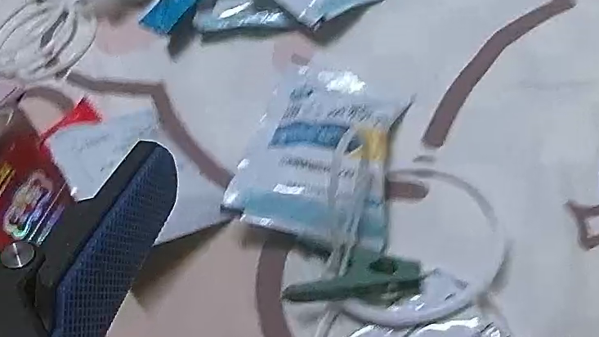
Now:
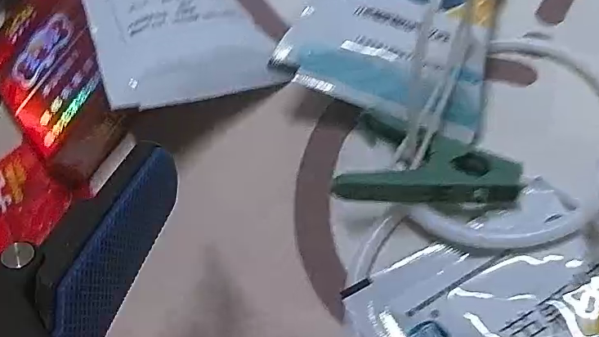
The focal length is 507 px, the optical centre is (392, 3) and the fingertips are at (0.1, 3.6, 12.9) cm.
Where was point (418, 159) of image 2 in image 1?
[343, 267]
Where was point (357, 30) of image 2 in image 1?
[284, 176]
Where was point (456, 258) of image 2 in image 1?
[383, 333]
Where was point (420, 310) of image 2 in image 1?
out of view
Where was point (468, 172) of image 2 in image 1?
[381, 273]
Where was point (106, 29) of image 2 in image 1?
[84, 187]
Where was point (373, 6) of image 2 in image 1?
[294, 155]
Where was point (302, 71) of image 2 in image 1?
[247, 212]
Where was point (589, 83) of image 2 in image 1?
[469, 191]
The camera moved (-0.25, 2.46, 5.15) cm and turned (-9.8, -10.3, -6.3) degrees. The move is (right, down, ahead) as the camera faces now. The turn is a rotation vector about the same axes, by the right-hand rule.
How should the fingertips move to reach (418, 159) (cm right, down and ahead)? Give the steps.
In image 1: (343, 267)
Lens distortion: too large to triangulate
Depth ≈ 13.6 cm
Right of the camera = (x - centre x) × depth / focal length = (418 - 392) × 13.6 / 507 = 0.7 cm
Down from the camera = (y - centre y) × depth / focal length = (159 - 3) × 13.6 / 507 = 4.2 cm
From the fingertips = (right, down, depth) - fingertips = (0.7, 4.2, 13.6) - (0.1, 3.6, 12.9) = (0.6, 0.6, 0.7) cm
Between the fingers? yes
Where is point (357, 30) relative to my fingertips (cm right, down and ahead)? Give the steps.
In image 1: (284, 176)
Lens distortion: too large to triangulate
Depth ≈ 16.4 cm
Right of the camera = (x - centre x) × depth / focal length = (357 - 392) × 16.4 / 507 = -1.1 cm
Down from the camera = (y - centre y) × depth / focal length = (30 - 3) × 16.4 / 507 = 0.9 cm
From the fingertips = (right, down, depth) - fingertips = (-1.1, 0.9, 16.4) - (0.1, 3.6, 12.9) = (-1.2, -2.7, 3.5) cm
Between the fingers? no
